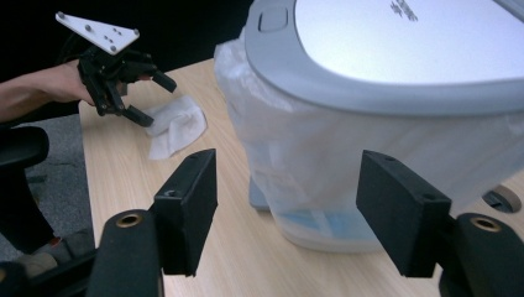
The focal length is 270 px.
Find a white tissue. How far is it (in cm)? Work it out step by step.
Position in the image: (179, 126)
Opposite edges: (151, 135), (203, 116)
Apparent span = √((203 - 151)² + (135 - 116)²) = 55 px
True span ≈ 9.7 cm
Distance from the camera = focal length · true span / apparent span = 270 · 9.7 / 55 = 47.6 cm
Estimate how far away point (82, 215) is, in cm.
111.2
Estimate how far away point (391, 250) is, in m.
0.08
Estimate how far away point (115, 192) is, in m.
0.40
